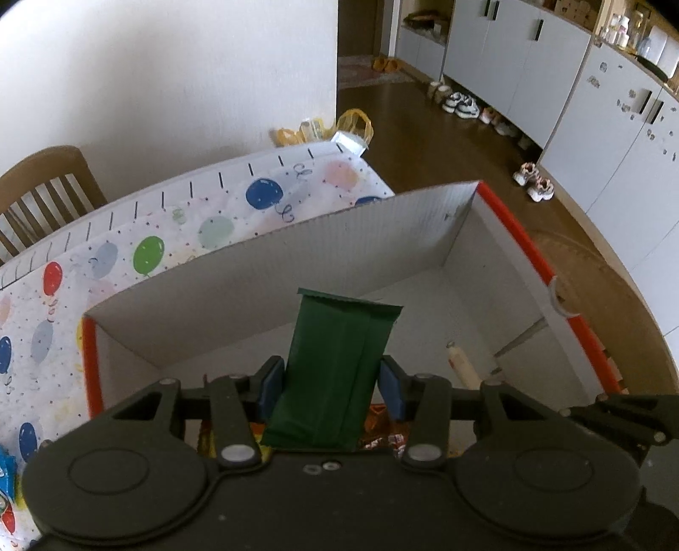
Farther one, the white cardboard box at (x=263, y=271) or the dark green packet at (x=335, y=368)?
the white cardboard box
Any idea how far the spot at (x=346, y=164) is from the desk at (x=178, y=221)?
roughly 20.1 cm
Tell me: the desk at (x=178, y=221) or the spot at (x=203, y=66), which is nearer the camera?
the desk at (x=178, y=221)
Would you say the spot at (x=514, y=229) sits under 40 cm away from the camera? (yes/no)
yes
